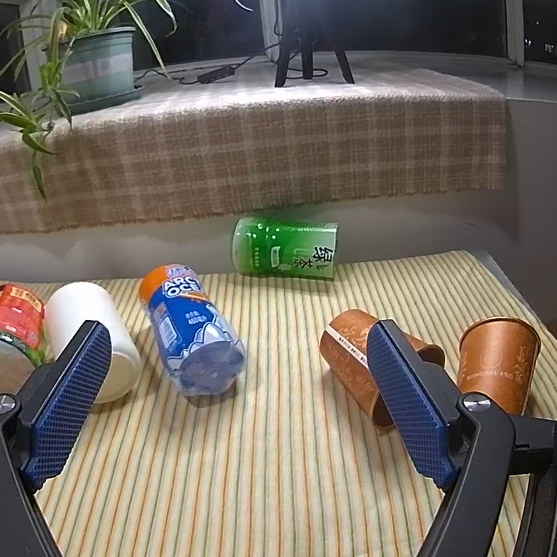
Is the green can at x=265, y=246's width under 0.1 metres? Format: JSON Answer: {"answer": true}
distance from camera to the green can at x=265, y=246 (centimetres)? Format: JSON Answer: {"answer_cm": 42.5}
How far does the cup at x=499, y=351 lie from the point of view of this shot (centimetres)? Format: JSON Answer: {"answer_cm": 21.8}
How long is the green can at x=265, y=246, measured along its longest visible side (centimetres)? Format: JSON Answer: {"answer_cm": 11.3}
